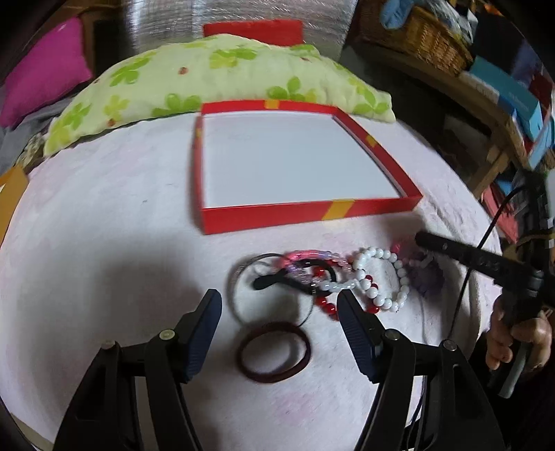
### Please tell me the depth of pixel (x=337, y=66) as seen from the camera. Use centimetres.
About 48.7 centimetres.

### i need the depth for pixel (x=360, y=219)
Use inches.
About 8.7 inches.

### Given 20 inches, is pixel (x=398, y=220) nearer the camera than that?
Yes.

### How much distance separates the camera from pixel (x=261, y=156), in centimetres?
About 25.5 centimetres.

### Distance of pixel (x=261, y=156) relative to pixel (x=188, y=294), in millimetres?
About 186 millimetres.

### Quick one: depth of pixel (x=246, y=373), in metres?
About 0.127 metres.

